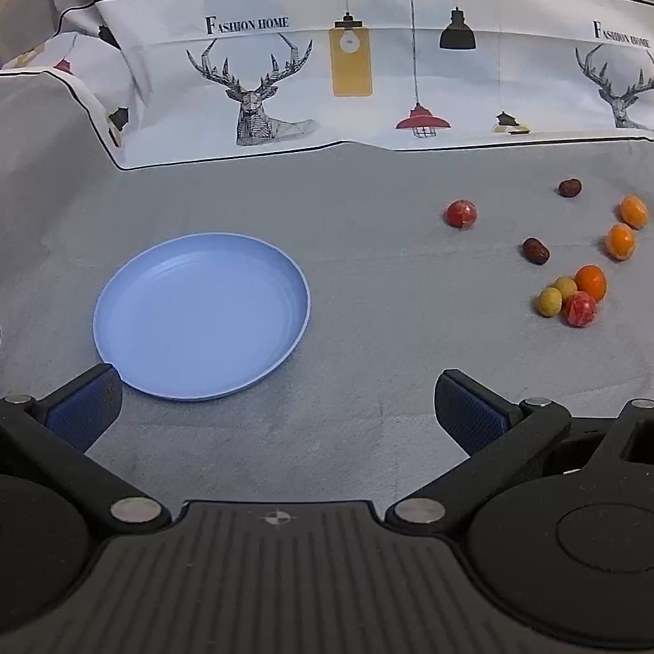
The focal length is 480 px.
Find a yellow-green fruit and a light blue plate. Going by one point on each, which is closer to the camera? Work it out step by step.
Yellow-green fruit: pixel (549, 301), depth: about 40.0 cm
Light blue plate: pixel (199, 315), depth: about 44.5 cm
Depths: 40.0 < 44.5
Closer to the camera: yellow-green fruit
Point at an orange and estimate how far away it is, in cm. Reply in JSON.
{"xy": [589, 277], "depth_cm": 40.1}
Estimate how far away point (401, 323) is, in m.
0.42
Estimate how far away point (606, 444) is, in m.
0.07
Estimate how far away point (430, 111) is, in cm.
68.3
